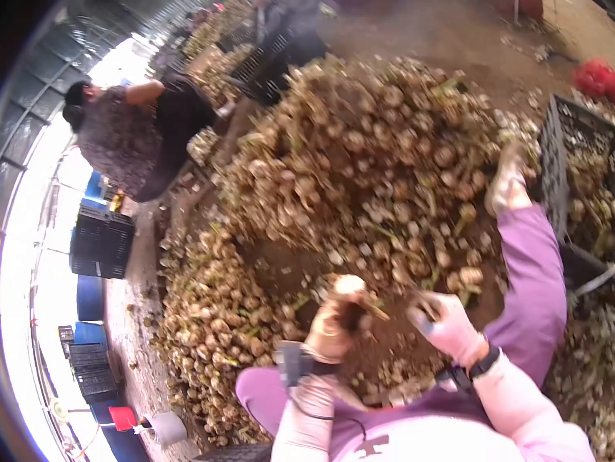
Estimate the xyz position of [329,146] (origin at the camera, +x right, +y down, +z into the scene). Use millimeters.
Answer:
(53, -217, 582)

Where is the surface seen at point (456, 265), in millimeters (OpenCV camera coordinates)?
(385, 87, 521)

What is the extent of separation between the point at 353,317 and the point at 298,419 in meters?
0.194

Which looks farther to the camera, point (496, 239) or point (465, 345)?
point (496, 239)

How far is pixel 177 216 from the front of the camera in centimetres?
120.3

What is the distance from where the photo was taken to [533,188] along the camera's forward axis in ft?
1.505

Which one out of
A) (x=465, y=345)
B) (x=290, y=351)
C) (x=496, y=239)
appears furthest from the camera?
(x=496, y=239)

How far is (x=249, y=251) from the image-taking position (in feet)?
2.930

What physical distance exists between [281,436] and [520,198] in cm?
69.7

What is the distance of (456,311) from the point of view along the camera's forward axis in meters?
0.262

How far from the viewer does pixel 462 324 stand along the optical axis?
0.249 metres

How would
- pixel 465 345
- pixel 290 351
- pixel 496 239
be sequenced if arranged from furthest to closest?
1. pixel 496 239
2. pixel 290 351
3. pixel 465 345

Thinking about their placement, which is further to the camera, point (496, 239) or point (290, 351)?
point (496, 239)

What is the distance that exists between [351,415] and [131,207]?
1.848 m

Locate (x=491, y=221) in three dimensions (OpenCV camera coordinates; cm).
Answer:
(49.9, -3.3, 50.2)

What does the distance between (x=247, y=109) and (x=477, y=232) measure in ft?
3.866

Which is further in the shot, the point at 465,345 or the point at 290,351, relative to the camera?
the point at 290,351

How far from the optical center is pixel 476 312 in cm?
48.1

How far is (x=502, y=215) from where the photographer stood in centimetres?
41.4

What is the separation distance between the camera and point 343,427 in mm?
324

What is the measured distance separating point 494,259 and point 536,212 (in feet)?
0.601

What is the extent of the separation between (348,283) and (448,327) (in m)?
0.159

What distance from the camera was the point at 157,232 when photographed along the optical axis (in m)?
1.267
